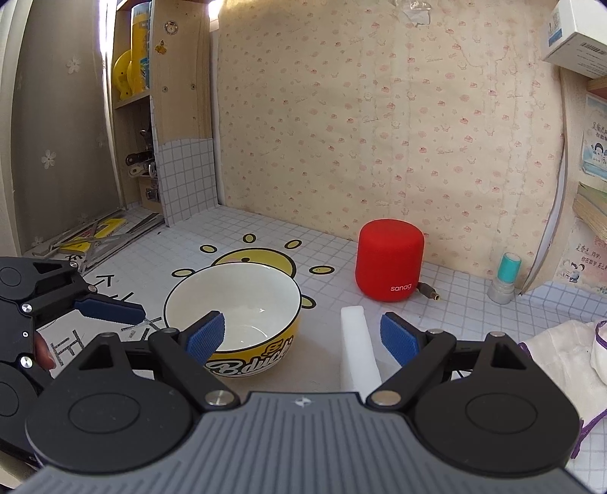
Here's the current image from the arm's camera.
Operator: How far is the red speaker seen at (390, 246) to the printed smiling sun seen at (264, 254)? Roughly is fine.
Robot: The Euclidean distance from the red speaker seen at (390, 246) to the printed smiling sun seen at (264, 254) measures 198 mm.
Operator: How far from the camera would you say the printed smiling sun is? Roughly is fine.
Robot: The z-distance from the camera to the printed smiling sun is 417 mm.
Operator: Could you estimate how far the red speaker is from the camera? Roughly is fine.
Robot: The depth of the red speaker is 287 mm.
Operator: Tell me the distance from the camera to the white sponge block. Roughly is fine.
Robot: Along the camera's viewing axis, the white sponge block is 170 mm out.
